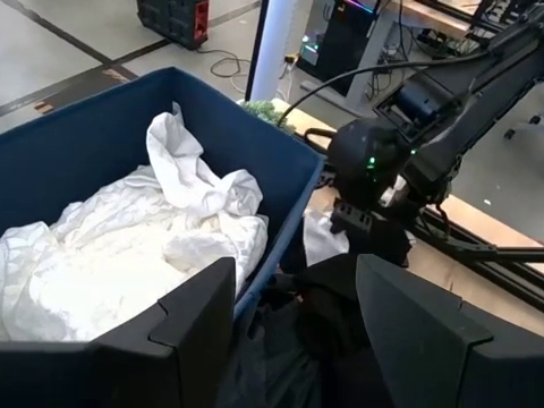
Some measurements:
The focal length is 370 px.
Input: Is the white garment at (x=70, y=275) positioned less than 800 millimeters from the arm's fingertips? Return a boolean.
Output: true
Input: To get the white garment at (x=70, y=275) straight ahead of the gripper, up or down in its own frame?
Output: down
